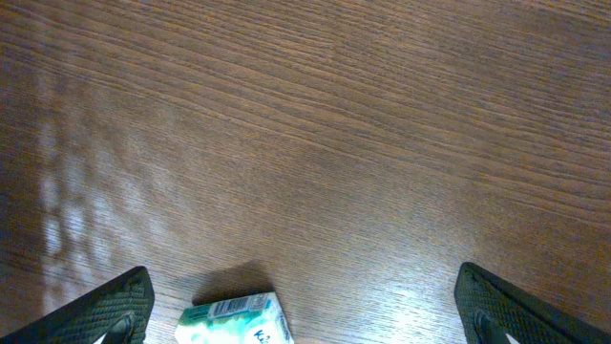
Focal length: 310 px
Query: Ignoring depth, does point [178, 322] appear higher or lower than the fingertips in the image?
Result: lower
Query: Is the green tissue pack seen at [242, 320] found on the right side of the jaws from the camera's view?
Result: no
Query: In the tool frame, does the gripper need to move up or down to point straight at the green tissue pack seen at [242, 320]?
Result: down
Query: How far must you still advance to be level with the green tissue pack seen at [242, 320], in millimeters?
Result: 74 mm
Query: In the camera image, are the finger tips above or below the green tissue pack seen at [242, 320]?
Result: above
